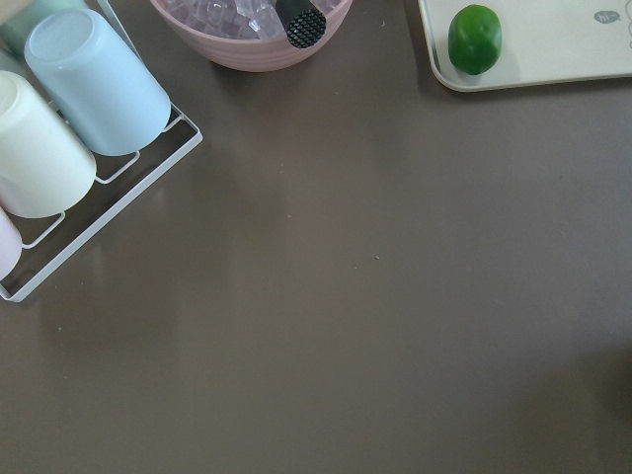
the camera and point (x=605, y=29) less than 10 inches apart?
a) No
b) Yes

a

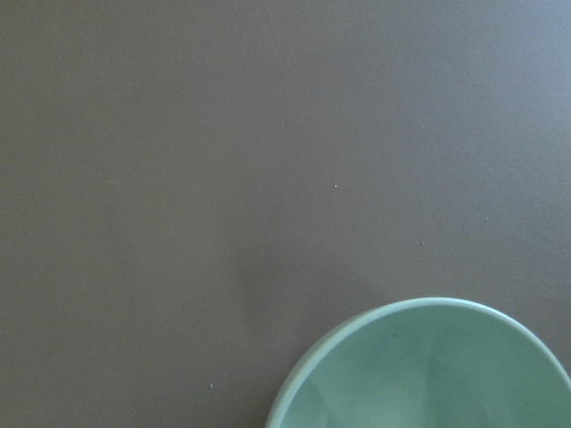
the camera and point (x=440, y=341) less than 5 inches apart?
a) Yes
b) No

b

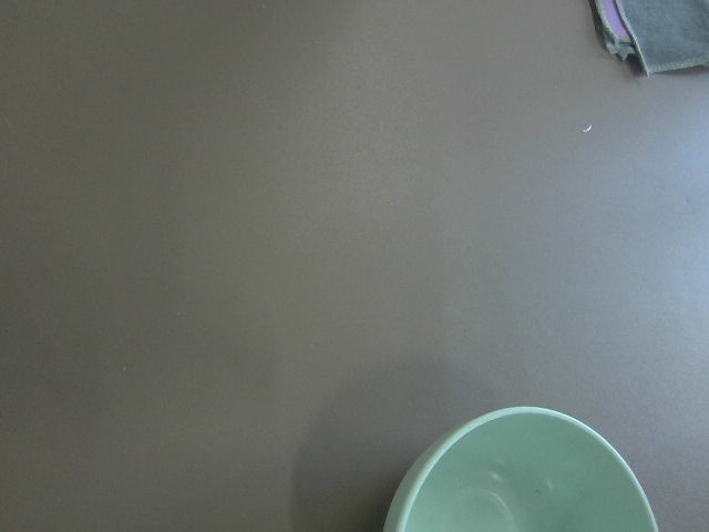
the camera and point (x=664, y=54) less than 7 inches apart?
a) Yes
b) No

b

